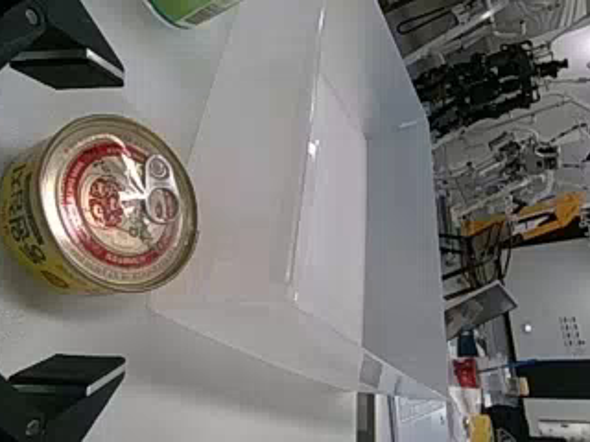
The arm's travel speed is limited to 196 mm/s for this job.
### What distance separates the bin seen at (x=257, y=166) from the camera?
20.0 cm

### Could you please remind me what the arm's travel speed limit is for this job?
196 mm/s

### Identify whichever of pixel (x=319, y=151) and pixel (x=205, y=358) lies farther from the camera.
Pixel (x=319, y=151)

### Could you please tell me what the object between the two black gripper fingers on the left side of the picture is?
A tin can with a pull tab

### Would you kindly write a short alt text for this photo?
A robot gripper is positioned around a tin can beside an empty white bin in a cluttered workspace.

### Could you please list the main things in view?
In view are a yellow-sided can, part of a green object, two black gripper fingers, an empty white container, and assorted equipment in the background.

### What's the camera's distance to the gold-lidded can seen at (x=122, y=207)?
17.0 cm

